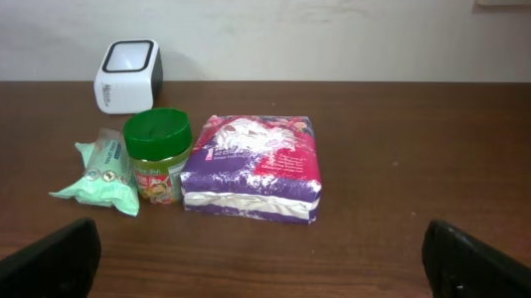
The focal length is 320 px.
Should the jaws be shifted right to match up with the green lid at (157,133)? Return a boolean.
false

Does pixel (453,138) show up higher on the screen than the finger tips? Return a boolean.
True.

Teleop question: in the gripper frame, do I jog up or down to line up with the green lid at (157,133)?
Down.

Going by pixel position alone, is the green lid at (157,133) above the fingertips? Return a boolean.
True.

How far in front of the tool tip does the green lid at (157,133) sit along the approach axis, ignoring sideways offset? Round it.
20 centimeters forward.

